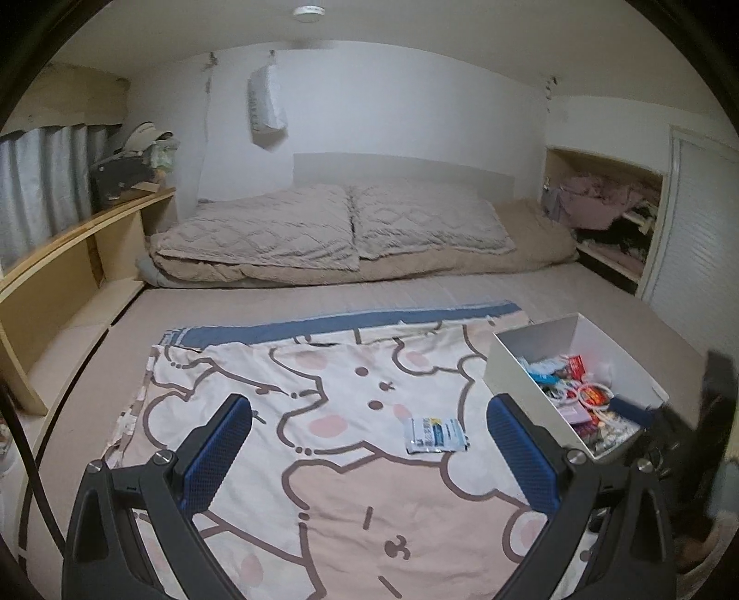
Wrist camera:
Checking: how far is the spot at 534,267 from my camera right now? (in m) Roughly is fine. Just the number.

1.07

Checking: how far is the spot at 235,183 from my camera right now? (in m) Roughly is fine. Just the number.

1.04

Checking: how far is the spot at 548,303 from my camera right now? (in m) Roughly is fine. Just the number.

0.83

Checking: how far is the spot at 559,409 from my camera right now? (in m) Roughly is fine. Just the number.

0.37

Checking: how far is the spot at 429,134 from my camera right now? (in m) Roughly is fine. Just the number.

1.09

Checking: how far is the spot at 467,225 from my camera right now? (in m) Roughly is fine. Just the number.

1.03

